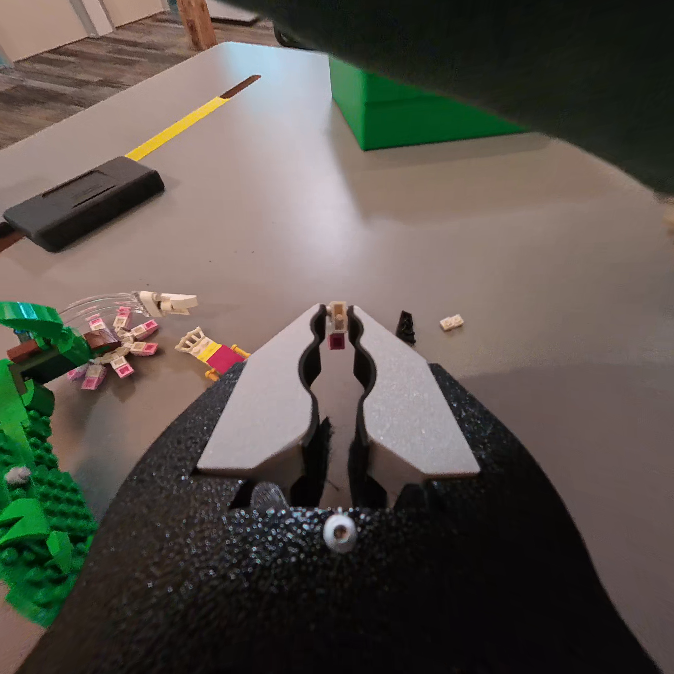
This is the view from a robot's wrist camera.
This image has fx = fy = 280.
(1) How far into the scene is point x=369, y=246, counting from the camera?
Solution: ~26.9cm
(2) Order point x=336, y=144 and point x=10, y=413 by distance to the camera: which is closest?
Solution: point x=10, y=413
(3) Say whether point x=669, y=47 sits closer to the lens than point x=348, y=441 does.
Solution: yes
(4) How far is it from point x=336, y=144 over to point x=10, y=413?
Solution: ~40.6cm
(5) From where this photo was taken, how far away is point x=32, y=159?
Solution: ~34.6cm
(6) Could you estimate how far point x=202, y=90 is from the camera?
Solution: ~46.5cm
